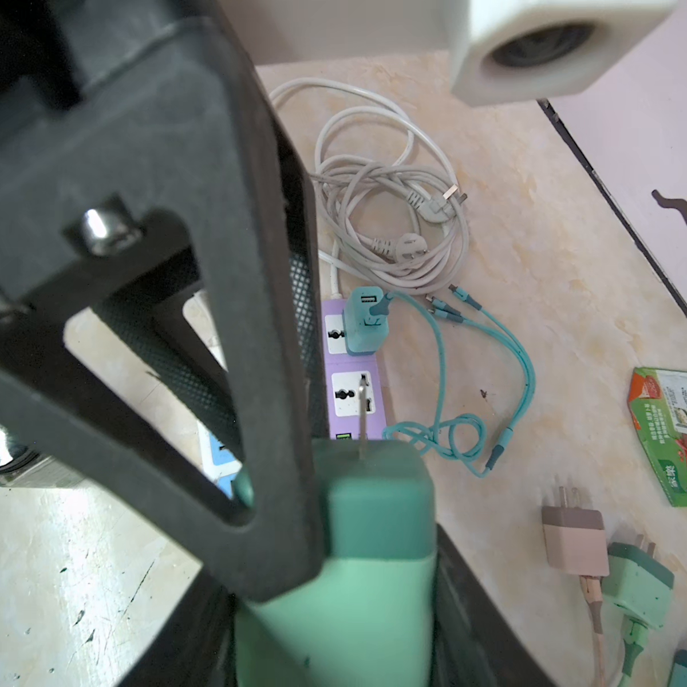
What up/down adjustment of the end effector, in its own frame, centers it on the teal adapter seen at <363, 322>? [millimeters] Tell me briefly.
Go 41mm down.
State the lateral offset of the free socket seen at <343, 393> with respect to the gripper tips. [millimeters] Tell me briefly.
Looks like 12mm right.
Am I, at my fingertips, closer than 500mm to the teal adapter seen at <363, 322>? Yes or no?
Yes.
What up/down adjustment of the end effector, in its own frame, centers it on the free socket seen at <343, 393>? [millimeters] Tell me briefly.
You'd move 101mm down.
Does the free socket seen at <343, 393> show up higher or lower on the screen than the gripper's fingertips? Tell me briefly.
The free socket seen at <343, 393> is higher in the frame.
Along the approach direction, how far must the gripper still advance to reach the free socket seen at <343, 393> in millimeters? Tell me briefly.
Still 199mm.
